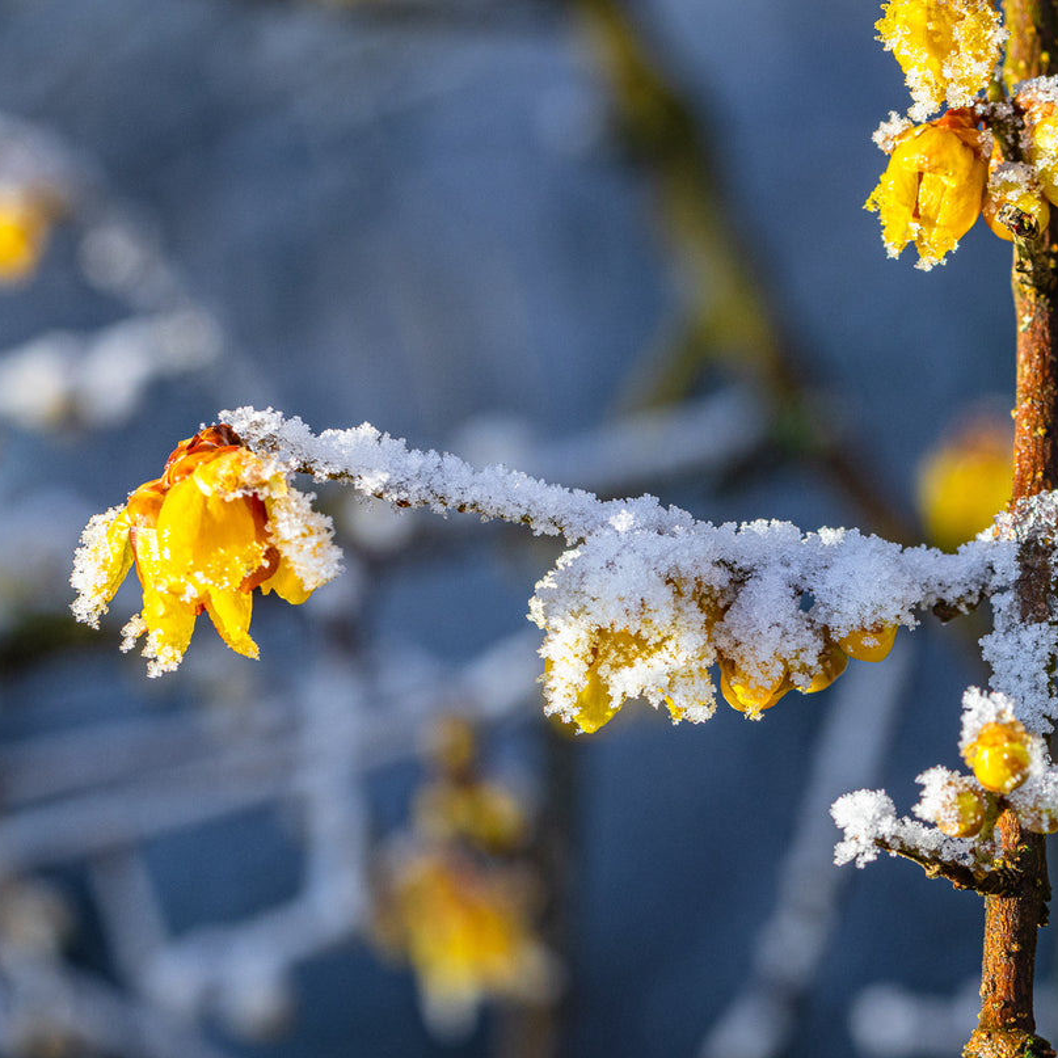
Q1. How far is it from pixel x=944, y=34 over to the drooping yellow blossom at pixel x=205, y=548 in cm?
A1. ~7.7 centimetres

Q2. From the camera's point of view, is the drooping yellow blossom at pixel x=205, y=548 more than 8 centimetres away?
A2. yes

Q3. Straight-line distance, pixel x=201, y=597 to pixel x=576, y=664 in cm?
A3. ~3.3 centimetres

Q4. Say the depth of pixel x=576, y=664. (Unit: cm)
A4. ~11.7 centimetres

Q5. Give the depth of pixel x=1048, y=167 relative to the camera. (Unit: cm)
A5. ~11.5 centimetres

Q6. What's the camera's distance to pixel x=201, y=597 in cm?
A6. ~11.9 centimetres

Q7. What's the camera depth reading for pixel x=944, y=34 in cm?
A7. ~11.7 centimetres

